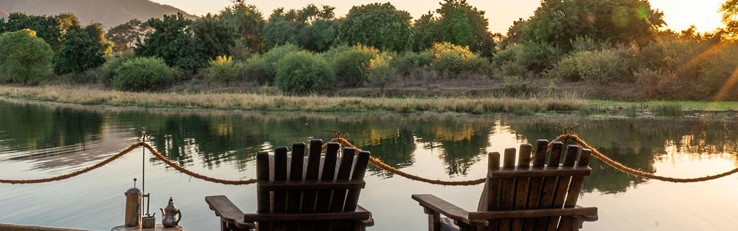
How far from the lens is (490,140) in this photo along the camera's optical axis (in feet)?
73.9

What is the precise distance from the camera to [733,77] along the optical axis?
41.3m

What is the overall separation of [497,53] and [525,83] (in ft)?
41.6

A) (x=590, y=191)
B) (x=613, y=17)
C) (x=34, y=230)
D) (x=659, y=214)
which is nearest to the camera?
(x=34, y=230)

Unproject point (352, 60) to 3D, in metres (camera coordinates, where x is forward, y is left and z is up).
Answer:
(51.11, 1.14, 3.55)

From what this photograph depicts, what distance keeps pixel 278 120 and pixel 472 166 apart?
1608 cm

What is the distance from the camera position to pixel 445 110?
35.8 metres

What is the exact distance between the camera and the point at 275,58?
56201mm

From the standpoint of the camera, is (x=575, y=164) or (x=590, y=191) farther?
(x=590, y=191)

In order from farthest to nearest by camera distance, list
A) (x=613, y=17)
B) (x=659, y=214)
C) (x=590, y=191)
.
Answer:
(x=613, y=17) > (x=590, y=191) > (x=659, y=214)

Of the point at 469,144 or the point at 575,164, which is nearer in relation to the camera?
the point at 575,164

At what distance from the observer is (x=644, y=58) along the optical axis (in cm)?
4501

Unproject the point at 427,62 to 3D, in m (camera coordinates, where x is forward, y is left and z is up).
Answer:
(51.71, -3.77, 3.47)

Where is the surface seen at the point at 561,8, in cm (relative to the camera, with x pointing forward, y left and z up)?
(5505, -1305, 733)

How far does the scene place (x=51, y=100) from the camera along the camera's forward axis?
5153 cm

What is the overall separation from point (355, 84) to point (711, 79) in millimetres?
20468

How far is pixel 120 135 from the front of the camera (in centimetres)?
2463

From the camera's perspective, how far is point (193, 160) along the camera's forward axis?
1753 cm

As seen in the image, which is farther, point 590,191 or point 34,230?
point 590,191

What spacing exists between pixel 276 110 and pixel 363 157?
114ft

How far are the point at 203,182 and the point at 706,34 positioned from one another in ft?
140

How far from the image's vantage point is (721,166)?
1642 cm

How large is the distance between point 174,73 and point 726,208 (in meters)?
51.7
